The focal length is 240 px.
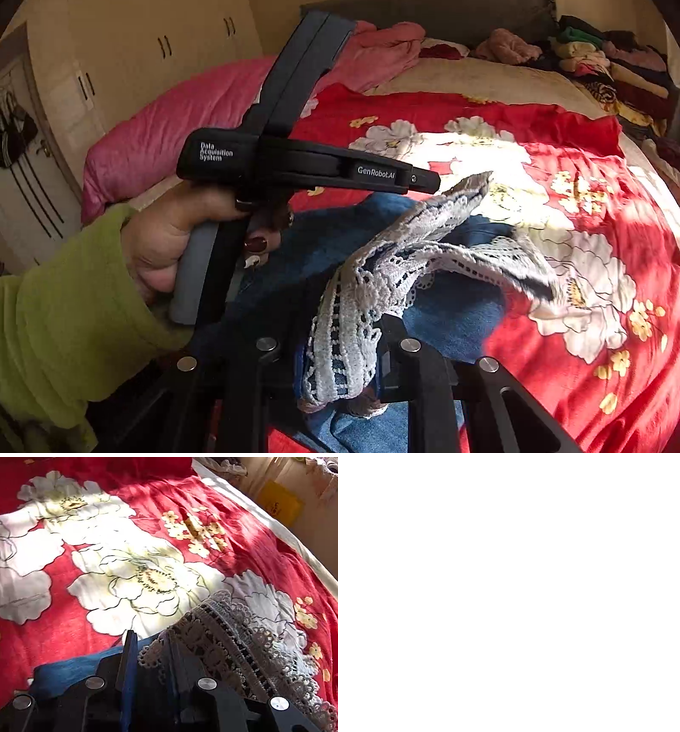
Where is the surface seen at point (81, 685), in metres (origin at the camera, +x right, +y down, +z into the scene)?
(-0.030, 0.033, 0.076)

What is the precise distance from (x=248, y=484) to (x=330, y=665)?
5.192 feet

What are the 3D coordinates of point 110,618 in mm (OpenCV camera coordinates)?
(-47, 20, 186)

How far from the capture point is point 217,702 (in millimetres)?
71

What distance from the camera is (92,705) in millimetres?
70

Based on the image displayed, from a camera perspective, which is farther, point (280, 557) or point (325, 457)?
point (325, 457)

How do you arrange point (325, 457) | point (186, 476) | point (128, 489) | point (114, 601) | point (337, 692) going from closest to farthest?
point (114, 601) < point (337, 692) < point (128, 489) < point (186, 476) < point (325, 457)

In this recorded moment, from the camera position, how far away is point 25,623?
150 mm

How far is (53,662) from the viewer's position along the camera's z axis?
5.70 inches

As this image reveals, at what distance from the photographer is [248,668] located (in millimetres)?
107

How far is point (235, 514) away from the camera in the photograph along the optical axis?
400mm

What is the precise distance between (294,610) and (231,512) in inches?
8.35

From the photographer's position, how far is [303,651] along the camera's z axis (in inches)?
9.94

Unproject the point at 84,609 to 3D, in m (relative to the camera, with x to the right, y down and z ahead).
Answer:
(-0.068, 0.012, 0.180)

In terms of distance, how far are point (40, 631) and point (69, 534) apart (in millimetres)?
117

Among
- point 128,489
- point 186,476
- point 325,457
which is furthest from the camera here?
point 325,457

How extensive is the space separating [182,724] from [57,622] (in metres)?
0.13

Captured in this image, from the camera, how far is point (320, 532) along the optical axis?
1332 millimetres

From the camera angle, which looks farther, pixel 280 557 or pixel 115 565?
pixel 280 557

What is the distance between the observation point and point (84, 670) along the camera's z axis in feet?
0.46

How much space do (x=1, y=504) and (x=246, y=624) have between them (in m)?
0.28

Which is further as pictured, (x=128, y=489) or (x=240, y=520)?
(x=240, y=520)

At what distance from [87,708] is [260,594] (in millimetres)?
253
